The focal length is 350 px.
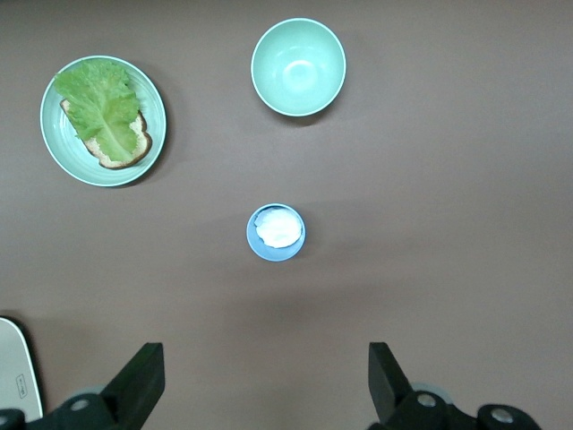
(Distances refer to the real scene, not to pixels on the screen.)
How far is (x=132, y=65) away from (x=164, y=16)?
0.094 metres

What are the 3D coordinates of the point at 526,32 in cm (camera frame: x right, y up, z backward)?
(36.2, 28.3, -52.4)

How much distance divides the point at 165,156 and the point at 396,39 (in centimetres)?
40.8

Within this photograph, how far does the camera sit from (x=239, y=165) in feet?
1.846

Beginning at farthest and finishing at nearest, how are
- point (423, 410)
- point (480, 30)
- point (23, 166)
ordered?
point (23, 166) > point (480, 30) > point (423, 410)

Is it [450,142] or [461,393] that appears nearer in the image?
[450,142]

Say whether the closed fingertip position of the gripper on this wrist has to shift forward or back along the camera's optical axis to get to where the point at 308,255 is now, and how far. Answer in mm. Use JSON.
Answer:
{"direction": "forward", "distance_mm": 411}

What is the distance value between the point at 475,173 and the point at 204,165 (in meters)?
0.436

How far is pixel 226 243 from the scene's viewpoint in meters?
0.578

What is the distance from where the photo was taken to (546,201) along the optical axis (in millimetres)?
552

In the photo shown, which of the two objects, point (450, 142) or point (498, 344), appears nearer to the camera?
point (450, 142)

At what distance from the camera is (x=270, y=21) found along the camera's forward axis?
0.536 metres

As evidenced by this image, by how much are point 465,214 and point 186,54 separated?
0.514m

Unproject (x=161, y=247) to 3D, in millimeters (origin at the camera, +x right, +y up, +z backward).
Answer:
(-215, -48, -583)

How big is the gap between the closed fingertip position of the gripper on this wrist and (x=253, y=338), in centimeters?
45.7

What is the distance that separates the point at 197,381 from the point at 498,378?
521 millimetres

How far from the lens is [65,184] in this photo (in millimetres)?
576

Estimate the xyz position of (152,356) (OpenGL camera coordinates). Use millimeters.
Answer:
(-55, -55, -138)

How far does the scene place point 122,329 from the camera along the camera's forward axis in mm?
602

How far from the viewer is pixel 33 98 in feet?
1.842

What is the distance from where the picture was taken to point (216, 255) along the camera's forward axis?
0.581m

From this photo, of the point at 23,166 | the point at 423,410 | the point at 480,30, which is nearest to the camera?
the point at 423,410

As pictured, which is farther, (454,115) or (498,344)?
(498,344)

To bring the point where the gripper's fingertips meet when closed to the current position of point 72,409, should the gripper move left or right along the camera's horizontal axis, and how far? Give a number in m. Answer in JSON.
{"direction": "left", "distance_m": 0.053}

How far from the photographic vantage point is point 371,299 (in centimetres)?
58.1

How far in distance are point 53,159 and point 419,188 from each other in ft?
1.983

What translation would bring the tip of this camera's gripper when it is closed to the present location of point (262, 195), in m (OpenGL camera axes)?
(-0.033, 0.100, -0.403)
